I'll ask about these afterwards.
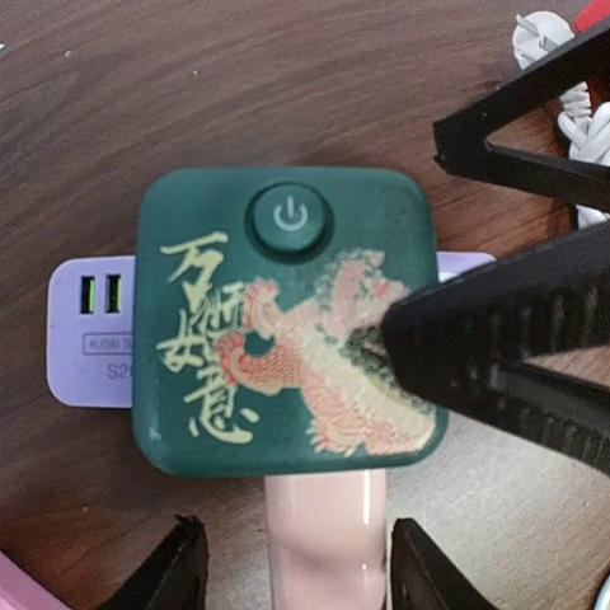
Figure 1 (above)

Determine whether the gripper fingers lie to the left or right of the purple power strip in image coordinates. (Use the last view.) Right
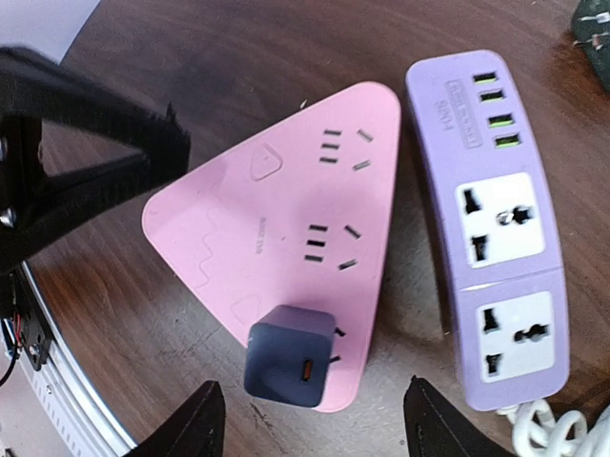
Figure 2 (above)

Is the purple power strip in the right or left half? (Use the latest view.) Right
